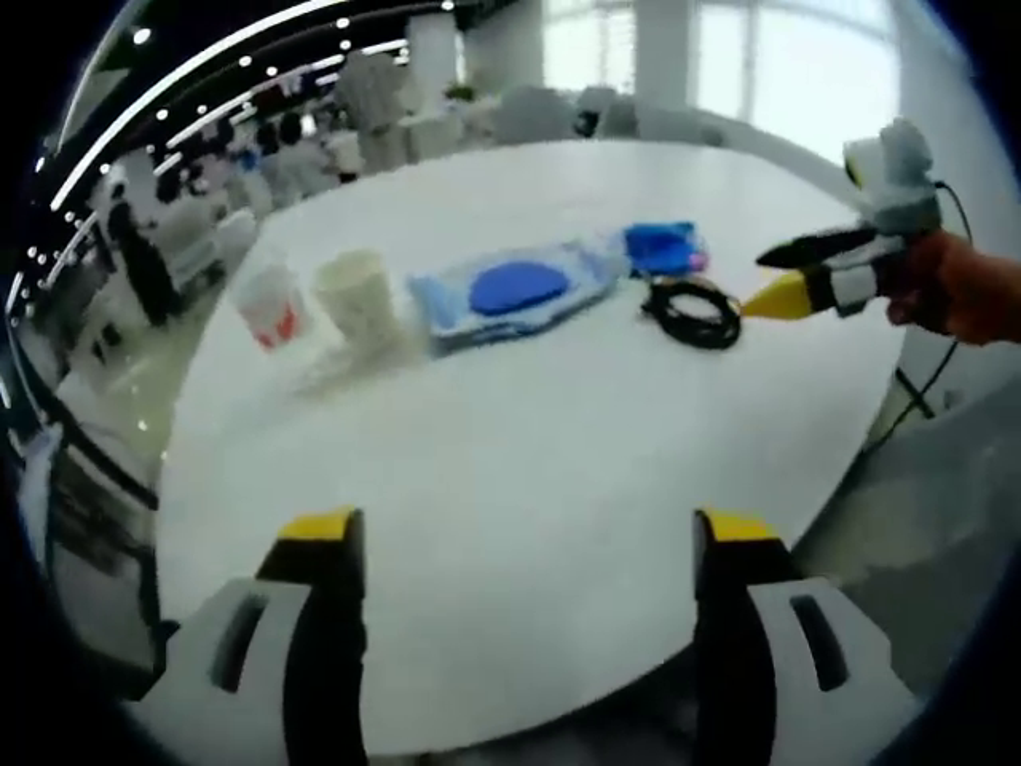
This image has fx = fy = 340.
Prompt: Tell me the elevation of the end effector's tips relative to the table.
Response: 3.3 inches

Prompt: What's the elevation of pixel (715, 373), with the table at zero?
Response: 0.0 inches

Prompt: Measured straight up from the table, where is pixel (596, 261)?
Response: 0.7 inches

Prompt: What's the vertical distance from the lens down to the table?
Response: 8.3 inches

